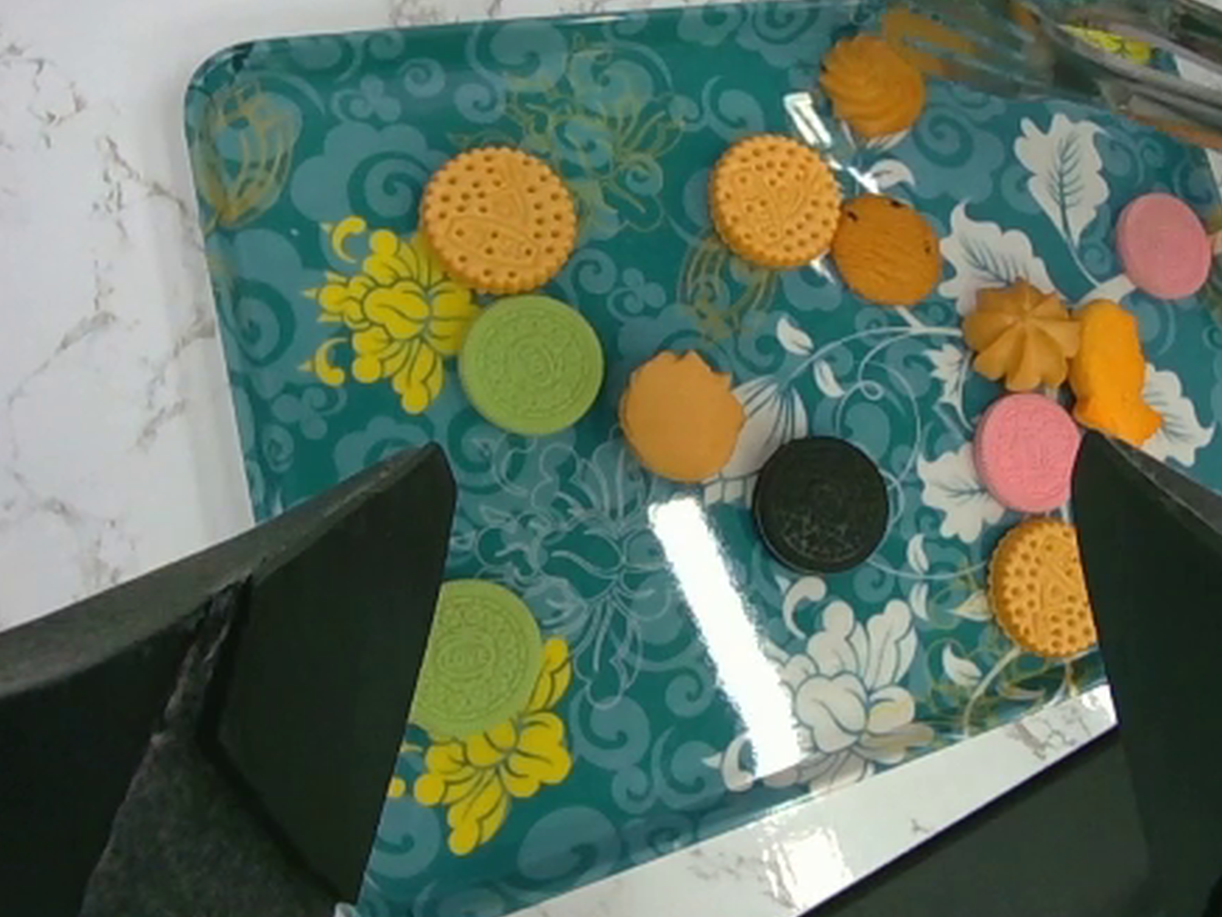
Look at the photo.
the black cookie @ [817, 496] grasp width - 5 cm.
direct distance the black cookie @ [817, 496]–the teal flowered tray @ [717, 689] - 7 cm.
